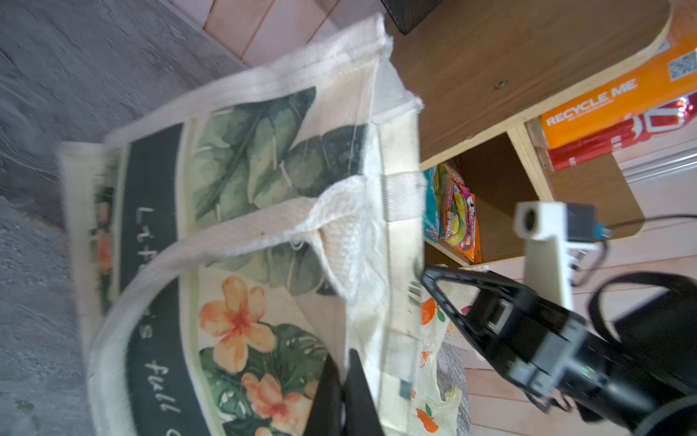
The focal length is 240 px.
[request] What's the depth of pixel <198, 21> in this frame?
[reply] 40.4 centimetres
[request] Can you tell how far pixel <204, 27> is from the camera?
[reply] 41.1 centimetres
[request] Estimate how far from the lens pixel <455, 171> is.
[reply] 45.9 centimetres
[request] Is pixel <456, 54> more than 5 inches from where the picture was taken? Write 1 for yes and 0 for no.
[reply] 1
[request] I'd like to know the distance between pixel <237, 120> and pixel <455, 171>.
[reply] 42.0 centimetres
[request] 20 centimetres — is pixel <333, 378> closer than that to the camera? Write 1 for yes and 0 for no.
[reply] 1
